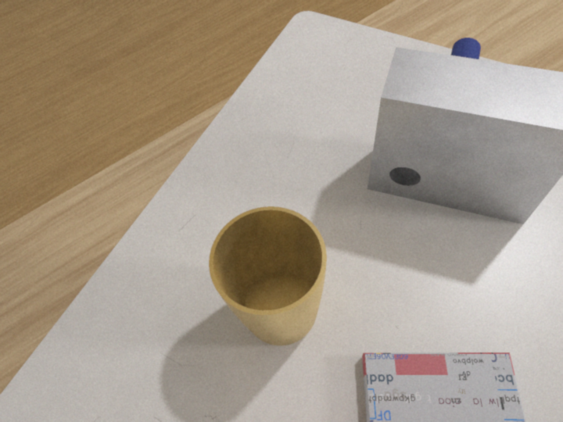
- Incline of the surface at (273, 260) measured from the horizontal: 85°
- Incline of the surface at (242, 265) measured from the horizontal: 86°
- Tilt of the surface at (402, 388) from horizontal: 0°
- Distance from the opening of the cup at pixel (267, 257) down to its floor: 0.057 m
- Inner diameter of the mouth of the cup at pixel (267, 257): 0.043 m
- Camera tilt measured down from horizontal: 59°
